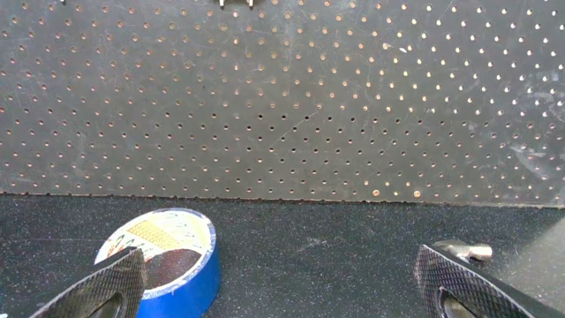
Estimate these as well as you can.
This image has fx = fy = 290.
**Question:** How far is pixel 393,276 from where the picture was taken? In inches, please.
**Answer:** 10 in

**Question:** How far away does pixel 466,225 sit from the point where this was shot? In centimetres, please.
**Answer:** 33 cm

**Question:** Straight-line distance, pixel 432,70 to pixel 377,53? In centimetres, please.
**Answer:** 6 cm

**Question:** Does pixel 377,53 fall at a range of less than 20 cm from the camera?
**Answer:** no

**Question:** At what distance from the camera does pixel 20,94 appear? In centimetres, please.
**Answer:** 31 cm

